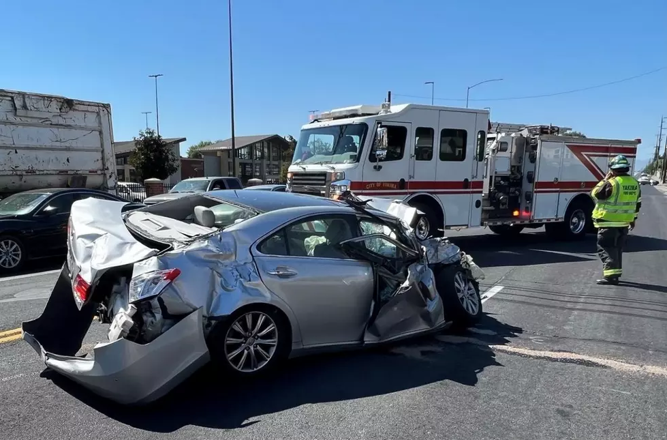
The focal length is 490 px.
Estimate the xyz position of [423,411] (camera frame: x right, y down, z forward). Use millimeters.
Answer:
(634, 1350, 3464)

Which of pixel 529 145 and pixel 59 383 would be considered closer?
pixel 59 383

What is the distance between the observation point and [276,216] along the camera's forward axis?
408cm

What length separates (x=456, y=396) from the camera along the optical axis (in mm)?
3732

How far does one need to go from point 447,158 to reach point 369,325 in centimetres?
658

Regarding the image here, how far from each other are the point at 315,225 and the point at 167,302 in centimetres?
150

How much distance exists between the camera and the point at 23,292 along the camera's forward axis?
6547 mm

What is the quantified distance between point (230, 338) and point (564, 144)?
11.2m

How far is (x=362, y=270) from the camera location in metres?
4.36

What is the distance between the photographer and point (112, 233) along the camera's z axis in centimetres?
391

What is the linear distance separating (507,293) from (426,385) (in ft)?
11.9

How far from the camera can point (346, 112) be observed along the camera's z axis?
10.0 m

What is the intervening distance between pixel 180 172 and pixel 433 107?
40.9 m

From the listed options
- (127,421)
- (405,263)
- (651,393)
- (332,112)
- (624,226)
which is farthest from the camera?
(332,112)

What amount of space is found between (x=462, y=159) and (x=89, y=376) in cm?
872

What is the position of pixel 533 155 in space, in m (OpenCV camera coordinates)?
(4.90, -1.57, 12.06)

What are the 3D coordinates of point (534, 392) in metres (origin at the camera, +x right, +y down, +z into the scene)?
(1.56, 1.34, 3.81)

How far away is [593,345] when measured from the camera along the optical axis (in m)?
4.91

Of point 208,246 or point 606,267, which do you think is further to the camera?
point 606,267

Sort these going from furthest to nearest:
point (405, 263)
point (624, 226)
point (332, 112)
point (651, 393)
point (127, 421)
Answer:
point (332, 112)
point (624, 226)
point (405, 263)
point (651, 393)
point (127, 421)

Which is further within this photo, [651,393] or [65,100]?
[65,100]

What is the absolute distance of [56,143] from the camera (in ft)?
38.8

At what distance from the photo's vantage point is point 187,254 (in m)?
3.49
